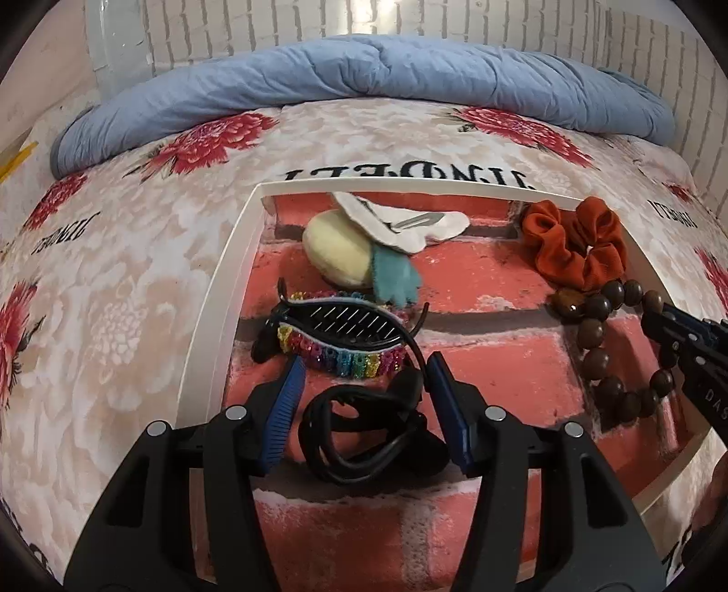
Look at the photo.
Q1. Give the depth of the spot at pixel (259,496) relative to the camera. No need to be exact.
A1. The camera is 9 centimeters from the spot at pixel (259,496).

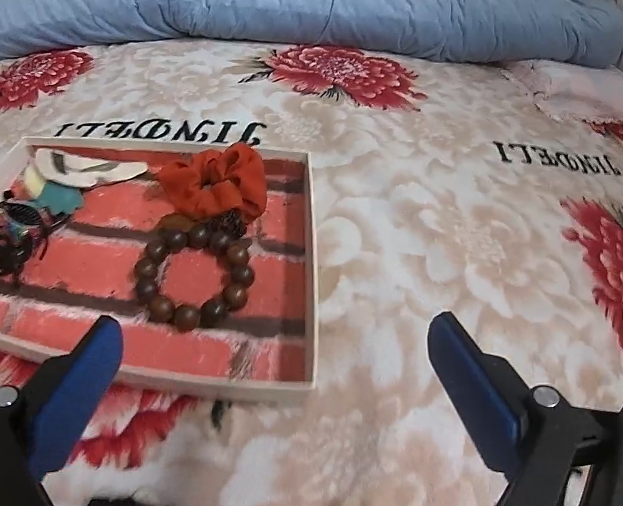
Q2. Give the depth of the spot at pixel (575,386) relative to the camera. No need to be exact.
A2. The camera is 25 centimeters from the spot at pixel (575,386).

